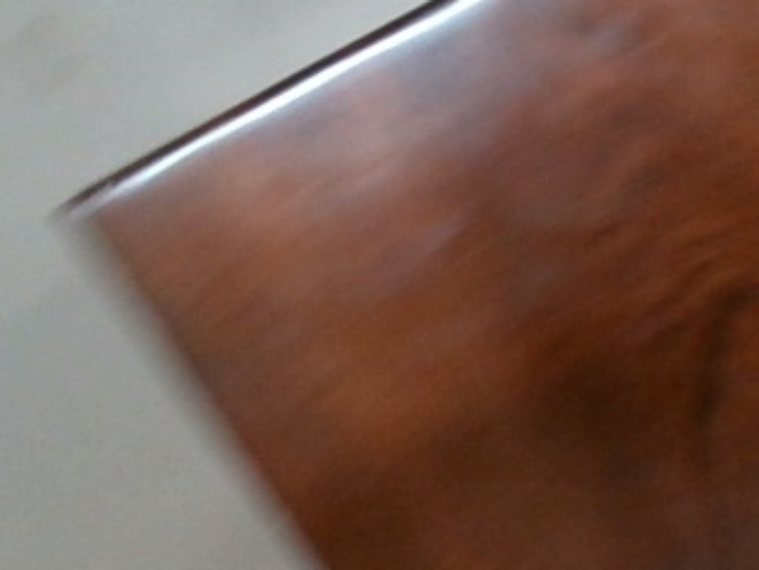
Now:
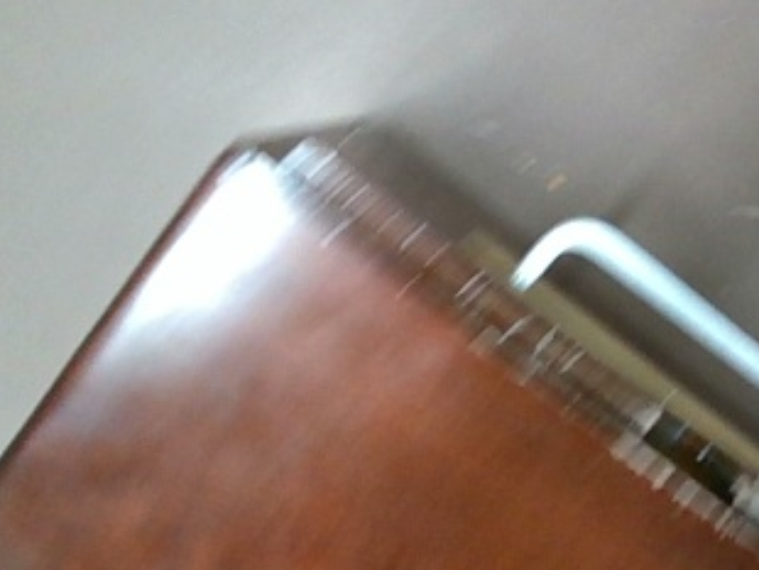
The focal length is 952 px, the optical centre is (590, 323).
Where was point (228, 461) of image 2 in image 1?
[714, 68]
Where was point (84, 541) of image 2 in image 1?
[537, 84]
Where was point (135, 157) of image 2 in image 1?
out of view
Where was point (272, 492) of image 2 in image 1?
[736, 119]
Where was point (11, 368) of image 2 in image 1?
out of view
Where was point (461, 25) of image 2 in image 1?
out of view
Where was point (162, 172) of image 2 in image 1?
out of view
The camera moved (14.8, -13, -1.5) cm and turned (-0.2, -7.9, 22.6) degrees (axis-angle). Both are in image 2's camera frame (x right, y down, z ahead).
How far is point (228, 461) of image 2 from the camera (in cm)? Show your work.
In image 1: (714, 68)
Lens distortion: small
With the camera's turn undone = (714, 68) rotated by (0.2, 7.9, -22.6) degrees = (735, 5)
Parallax in x = 735 - 228 = 507 px
Pixels from centre = 735 - 590 = 145 px
Depth = (focal length * move right - pixels from centre * move ahead) / parallax = (952 * 14.8 - 145 * (-1.5)) / 507 = (14089.6 - (-217.5)) / 507 = 14307.1 / 507 = 28.2 cm
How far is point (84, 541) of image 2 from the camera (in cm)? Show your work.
In image 1: (537, 84)
Lens distortion: small
With the camera's turn undone = (537, 84) rotated by (0.2, 7.9, -22.6) degrees = (577, 95)
Parallax in x = 577 - 84 = 493 px
Pixels from centre = 577 - 590 = -13 px
Depth = (focal length * move right - pixels from centre * move ahead) / parallax = (952 * 14.8 - (-13) * (-1.5)) / 493 = (14089.6 - 19.5) / 493 = 14070.1 / 493 = 28.5 cm
